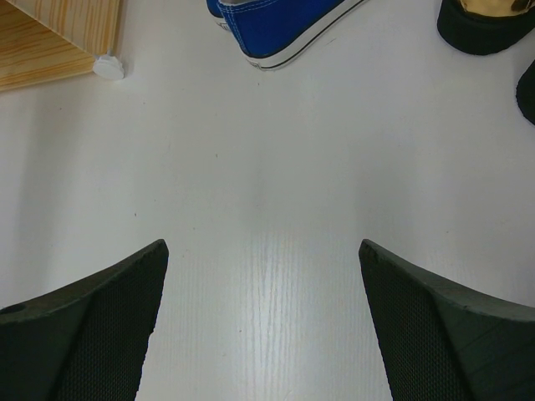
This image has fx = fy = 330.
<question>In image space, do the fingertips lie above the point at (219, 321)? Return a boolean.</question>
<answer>true</answer>
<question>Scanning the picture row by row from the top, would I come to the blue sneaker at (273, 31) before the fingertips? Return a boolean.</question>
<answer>true</answer>
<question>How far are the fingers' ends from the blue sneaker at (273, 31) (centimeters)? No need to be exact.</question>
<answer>roughly 24 cm</answer>
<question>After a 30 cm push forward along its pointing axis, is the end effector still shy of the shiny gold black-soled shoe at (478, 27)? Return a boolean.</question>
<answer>false</answer>
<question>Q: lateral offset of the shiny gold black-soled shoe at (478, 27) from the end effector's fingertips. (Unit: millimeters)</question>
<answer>164 mm right</answer>
